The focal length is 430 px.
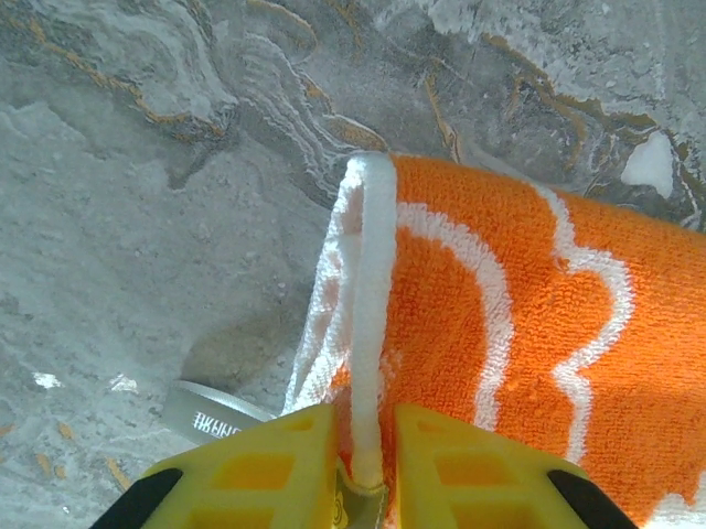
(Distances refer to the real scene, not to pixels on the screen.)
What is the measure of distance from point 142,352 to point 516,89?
0.11 m

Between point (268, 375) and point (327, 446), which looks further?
point (268, 375)

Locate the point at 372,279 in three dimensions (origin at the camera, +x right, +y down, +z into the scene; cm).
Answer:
(0.3, 0.3, 7.8)

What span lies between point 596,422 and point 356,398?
8.0 cm

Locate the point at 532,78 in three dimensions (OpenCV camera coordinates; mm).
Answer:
(45, -49, 112)

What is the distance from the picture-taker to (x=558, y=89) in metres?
0.12

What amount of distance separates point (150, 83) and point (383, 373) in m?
0.08

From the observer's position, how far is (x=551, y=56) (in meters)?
0.11

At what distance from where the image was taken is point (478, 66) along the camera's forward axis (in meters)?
0.11

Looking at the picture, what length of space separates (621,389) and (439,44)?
0.10 meters

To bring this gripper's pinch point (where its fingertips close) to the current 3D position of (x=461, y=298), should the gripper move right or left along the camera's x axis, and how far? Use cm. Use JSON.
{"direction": "right", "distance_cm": 2.0}

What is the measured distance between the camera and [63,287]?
0.09 metres

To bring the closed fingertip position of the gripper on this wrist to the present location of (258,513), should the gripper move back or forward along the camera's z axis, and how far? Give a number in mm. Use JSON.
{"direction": "back", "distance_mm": 34}

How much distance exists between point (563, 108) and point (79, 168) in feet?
0.39

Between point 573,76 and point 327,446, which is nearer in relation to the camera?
point 327,446

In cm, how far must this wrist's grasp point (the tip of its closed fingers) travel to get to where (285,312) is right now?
3.4

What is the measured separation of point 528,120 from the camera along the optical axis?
11.5cm

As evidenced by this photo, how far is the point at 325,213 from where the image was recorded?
105mm

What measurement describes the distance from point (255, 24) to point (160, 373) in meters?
0.08

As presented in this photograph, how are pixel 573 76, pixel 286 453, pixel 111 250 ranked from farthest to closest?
pixel 573 76 → pixel 111 250 → pixel 286 453

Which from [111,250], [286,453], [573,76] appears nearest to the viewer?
[286,453]

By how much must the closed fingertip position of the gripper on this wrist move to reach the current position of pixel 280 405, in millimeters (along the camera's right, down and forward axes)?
(-22, 2, 20)

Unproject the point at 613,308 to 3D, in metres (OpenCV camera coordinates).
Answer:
(0.063, 0.011, 0.106)

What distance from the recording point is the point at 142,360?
100mm

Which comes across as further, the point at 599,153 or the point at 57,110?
the point at 599,153

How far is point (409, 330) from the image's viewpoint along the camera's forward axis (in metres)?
0.09

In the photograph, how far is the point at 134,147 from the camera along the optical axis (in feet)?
0.29
